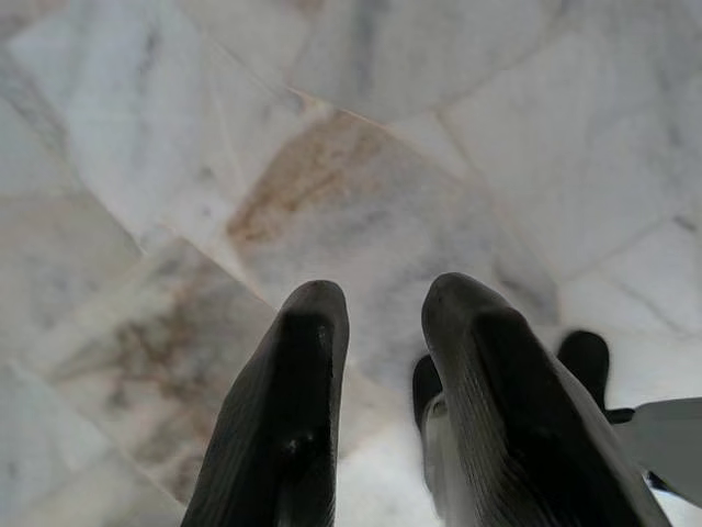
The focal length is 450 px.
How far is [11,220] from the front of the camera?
0.794 meters

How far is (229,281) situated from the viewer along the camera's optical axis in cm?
69.6

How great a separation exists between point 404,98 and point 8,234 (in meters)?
0.734

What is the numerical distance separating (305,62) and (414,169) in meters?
0.251

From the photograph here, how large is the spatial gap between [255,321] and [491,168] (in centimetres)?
42.9

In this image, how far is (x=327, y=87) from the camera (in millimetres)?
705

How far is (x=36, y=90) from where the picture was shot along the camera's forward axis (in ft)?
2.721

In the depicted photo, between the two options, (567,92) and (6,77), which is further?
(6,77)

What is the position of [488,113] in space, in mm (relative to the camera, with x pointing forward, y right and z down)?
(677, 202, -234)

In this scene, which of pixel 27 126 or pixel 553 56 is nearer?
pixel 553 56

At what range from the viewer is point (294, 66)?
0.714m

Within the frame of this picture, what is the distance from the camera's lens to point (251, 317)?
688 mm

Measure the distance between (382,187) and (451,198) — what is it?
10.6cm

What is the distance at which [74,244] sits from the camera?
2.465ft

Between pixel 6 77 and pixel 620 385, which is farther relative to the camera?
pixel 6 77

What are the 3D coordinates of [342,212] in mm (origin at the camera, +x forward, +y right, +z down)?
(685, -21, -83)

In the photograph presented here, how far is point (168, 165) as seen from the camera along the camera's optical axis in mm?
727

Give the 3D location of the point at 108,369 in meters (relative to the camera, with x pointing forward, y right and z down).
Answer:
(0.709, -0.398, 0.164)

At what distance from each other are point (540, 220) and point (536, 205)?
0.072 ft

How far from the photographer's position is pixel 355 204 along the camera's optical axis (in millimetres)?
684

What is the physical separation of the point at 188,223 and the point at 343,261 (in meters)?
0.260
